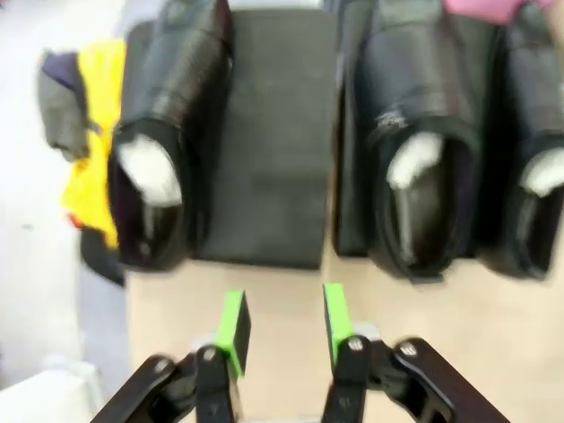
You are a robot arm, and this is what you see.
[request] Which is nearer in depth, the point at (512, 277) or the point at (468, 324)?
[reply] point at (512, 277)
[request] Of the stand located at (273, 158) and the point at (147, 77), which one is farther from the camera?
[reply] stand located at (273, 158)
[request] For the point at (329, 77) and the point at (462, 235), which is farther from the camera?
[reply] point at (329, 77)
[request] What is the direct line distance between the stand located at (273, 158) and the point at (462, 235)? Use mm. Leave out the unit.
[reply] 173
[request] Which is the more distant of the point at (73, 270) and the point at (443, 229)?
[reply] point at (73, 270)
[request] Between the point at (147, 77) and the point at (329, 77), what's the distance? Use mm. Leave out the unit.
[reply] 155
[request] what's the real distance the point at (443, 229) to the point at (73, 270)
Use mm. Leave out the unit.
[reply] 1725
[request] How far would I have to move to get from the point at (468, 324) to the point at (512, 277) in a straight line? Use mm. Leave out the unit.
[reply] 164
